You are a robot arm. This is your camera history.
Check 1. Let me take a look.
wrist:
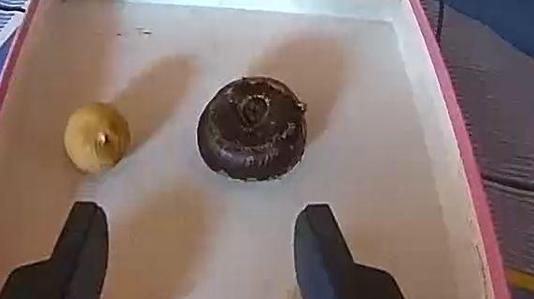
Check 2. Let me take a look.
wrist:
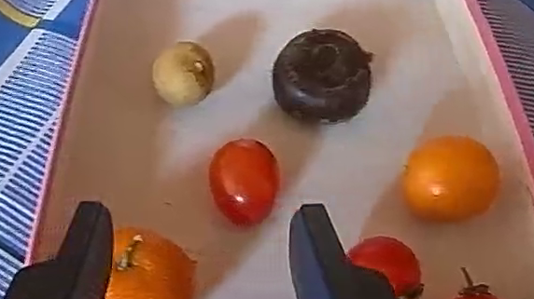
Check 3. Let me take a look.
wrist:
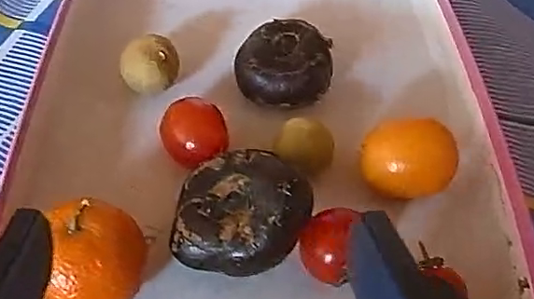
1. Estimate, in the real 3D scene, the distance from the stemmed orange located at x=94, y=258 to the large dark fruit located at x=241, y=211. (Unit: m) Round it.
0.05
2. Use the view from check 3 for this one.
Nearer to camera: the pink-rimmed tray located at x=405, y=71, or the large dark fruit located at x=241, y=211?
large dark fruit
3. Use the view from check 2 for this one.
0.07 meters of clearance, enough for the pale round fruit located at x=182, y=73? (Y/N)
Y
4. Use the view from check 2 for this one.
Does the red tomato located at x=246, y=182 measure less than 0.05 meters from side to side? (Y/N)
Y
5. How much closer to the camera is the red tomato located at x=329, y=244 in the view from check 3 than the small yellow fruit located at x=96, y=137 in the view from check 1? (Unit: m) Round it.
0.04
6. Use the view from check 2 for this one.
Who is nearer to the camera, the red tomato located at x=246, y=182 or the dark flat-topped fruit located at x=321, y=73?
red tomato
